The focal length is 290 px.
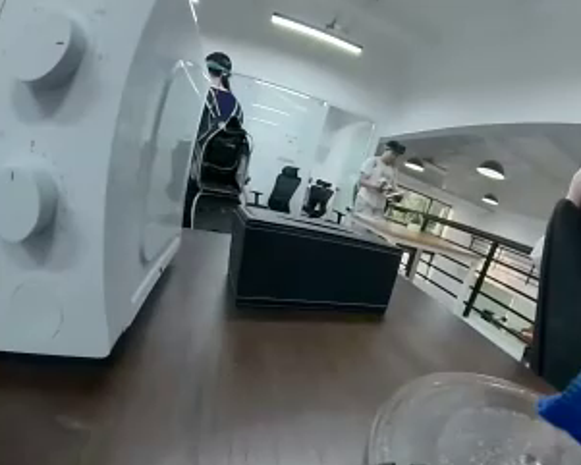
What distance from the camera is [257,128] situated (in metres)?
4.910

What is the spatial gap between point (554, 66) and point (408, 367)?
11.083ft

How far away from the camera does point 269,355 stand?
0.242 metres

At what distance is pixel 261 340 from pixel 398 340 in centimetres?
15.7

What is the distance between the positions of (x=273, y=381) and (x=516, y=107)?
11.427ft

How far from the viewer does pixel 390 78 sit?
4.917 meters

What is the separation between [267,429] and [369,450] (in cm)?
6.5

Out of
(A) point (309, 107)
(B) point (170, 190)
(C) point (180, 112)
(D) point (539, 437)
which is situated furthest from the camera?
(A) point (309, 107)

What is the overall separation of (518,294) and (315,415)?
9.525ft

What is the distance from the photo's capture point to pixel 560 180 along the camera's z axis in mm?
2775

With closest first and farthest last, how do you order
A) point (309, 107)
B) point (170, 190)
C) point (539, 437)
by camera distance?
point (539, 437)
point (170, 190)
point (309, 107)

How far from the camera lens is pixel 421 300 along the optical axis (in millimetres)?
482

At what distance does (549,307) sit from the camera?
0.310 meters

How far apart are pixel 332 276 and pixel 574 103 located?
297.2 cm

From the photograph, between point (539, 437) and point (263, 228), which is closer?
point (539, 437)

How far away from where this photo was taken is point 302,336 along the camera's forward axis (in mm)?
284

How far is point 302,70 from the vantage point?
4845 mm

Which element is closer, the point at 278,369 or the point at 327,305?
the point at 278,369

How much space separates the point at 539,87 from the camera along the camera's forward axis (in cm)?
216.9

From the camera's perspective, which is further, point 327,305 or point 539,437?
point 327,305

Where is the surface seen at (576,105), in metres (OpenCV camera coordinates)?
(2.242, -1.337, 1.759)

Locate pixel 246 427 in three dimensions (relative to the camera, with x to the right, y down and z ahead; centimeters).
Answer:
(-3.5, 11.4, 15.8)

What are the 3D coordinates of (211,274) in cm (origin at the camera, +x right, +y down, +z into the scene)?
(-10.9, 5.4, 41.8)
